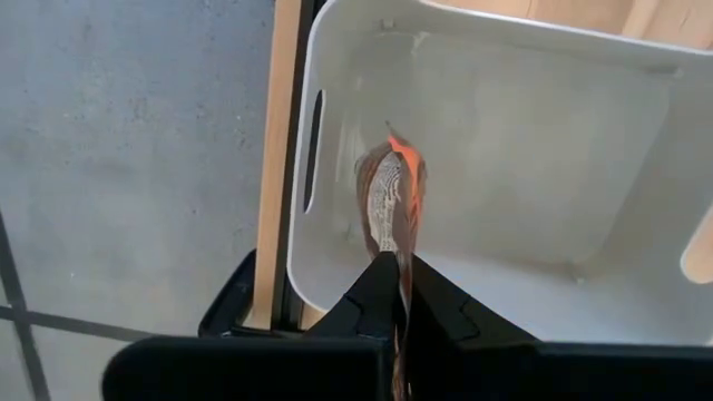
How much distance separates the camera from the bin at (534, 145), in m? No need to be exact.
Its depth is about 0.21 m.
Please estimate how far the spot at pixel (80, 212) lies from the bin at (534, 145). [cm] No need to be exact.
About 144 cm.
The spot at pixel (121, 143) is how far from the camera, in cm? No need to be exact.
Maybe 110 cm.
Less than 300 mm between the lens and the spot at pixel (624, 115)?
yes
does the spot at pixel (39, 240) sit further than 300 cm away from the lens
no
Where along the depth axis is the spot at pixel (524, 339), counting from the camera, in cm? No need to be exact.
Around 6 cm.
